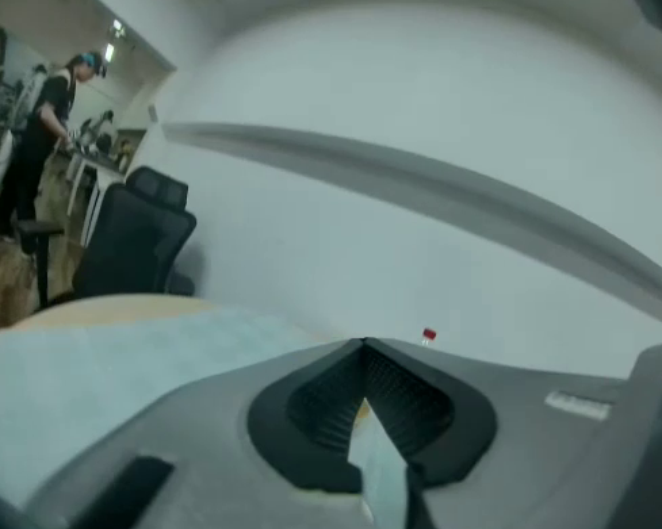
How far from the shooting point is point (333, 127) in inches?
29.57

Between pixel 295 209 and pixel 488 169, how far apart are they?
833 mm

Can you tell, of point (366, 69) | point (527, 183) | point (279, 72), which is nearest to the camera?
point (527, 183)

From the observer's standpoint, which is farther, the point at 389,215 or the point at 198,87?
the point at 198,87

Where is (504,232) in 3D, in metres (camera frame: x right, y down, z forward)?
(0.673, -0.115, 0.627)

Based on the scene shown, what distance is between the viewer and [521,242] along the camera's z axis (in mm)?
597

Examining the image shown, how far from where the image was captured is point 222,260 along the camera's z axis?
1.132 metres

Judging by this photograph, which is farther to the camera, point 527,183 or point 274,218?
point 274,218

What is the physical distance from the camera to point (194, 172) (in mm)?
1375

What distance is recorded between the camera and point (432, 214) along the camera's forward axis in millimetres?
740

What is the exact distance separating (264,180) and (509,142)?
3.830 ft

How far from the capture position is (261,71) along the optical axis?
1010 mm

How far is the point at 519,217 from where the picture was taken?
1.981 ft

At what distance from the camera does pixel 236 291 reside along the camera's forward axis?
3.516 ft

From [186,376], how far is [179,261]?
128.8 centimetres

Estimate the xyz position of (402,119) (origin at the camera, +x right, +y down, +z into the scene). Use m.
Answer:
(0.268, -0.559, 0.642)

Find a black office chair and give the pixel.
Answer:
(136, 238)

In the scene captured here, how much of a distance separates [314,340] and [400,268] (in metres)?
0.417
